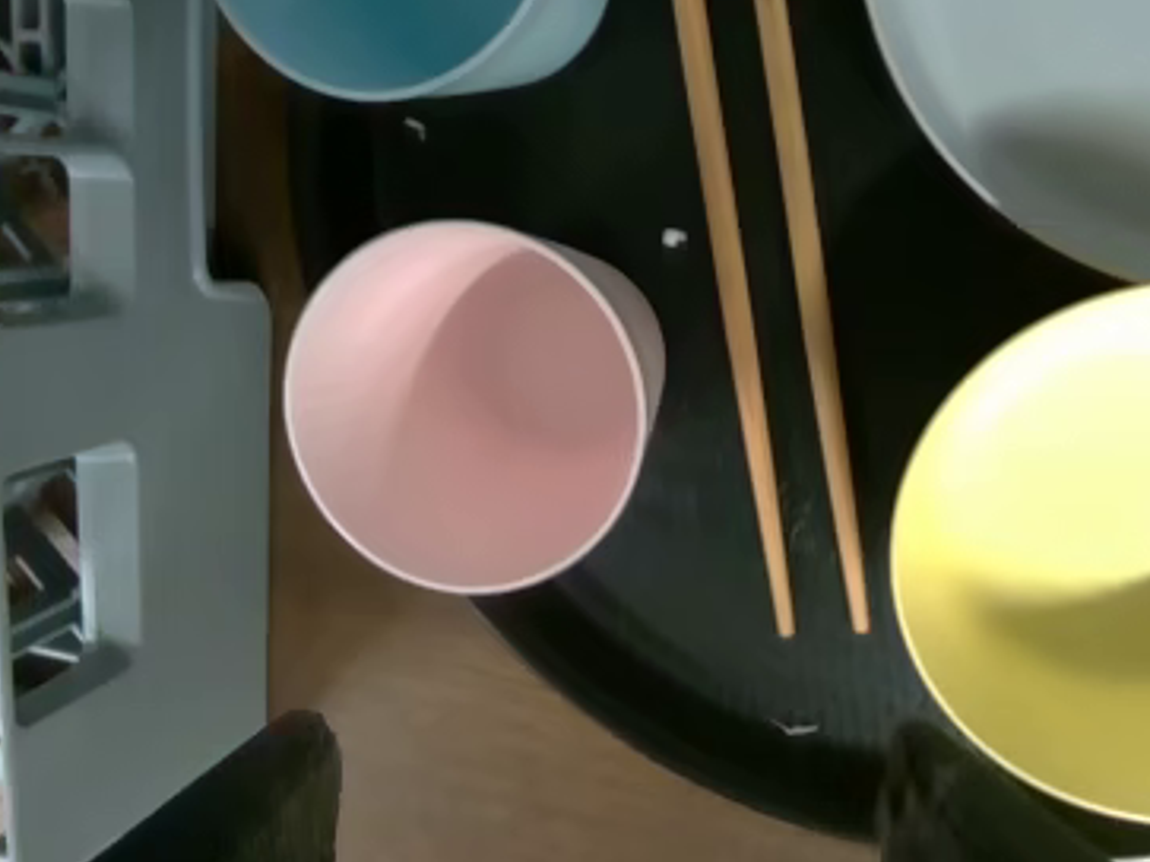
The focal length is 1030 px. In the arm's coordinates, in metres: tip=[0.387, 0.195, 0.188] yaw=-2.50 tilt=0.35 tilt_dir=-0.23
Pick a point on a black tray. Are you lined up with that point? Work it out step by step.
Black tray: pixel (559, 156)
Going straight down, the gripper lands at: (769, 412)
Offset right in the picture ≈ -0.058 m
Offset up in the picture ≈ 0.067 m
Picture right, in the arm's axes = (cos(yaw), sin(yaw)) = (cos(-2.50), sin(-2.50)) = (-0.801, -0.598)
Picture up, in the arm's axes = (-sin(yaw), cos(yaw)) = (0.598, -0.801)
Move = offset right × picture right + offset up × picture up = -0.058 × (-0.801, -0.598) + 0.067 × (0.598, -0.801) = (0.087, -0.019) m
Goal = tip + move = (0.387, 0.195) + (0.087, -0.019) = (0.474, 0.176) m
Distance to move = √(0.087² + (-0.019)²) = 0.089 m
Lined up (within 0.02 m)? 0.089 ≥ 0.02, so no
